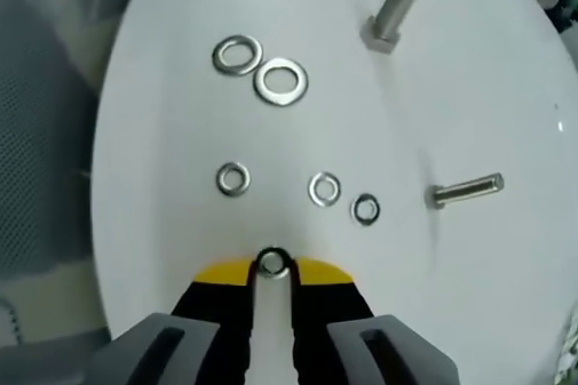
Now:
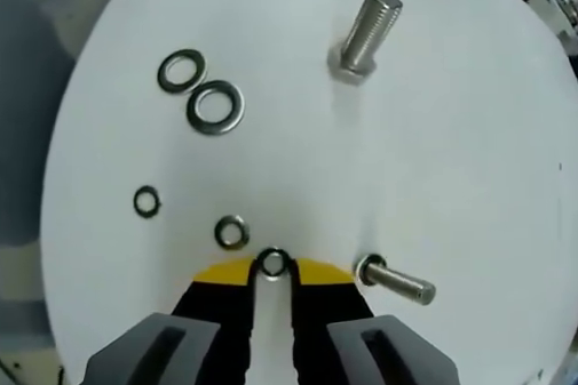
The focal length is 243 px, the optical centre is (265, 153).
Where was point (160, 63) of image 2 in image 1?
[212, 50]
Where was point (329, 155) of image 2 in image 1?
[384, 110]
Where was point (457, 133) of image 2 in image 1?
[468, 82]
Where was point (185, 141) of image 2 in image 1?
[260, 115]
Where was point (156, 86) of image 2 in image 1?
[214, 70]
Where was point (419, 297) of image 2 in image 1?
[494, 187]
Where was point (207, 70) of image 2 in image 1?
[262, 51]
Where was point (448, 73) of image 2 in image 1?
[449, 36]
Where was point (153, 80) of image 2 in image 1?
[210, 66]
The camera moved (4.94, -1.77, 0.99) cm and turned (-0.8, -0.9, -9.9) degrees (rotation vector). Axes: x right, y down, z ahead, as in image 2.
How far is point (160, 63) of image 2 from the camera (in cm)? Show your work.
Match in image 1: (212, 50)
Lens distortion: too large to triangulate
Depth ≈ 14.9 cm
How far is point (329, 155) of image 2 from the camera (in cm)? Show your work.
Match in image 1: (384, 110)
Lens distortion: too large to triangulate
Depth ≈ 13.5 cm
